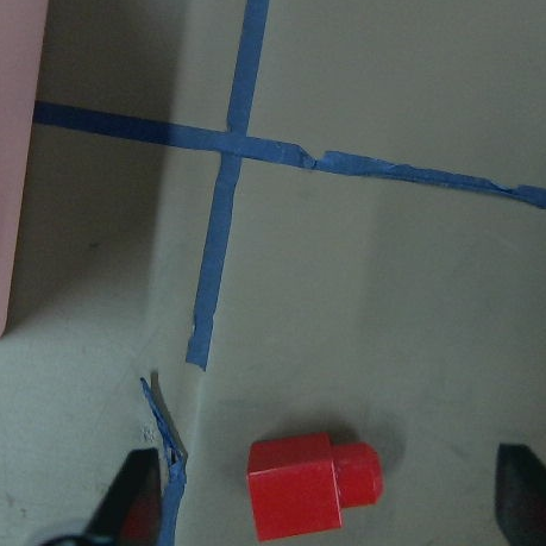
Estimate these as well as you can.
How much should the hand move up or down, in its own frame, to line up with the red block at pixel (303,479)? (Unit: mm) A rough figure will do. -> 42 mm down
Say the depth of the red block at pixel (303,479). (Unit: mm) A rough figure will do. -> 231 mm
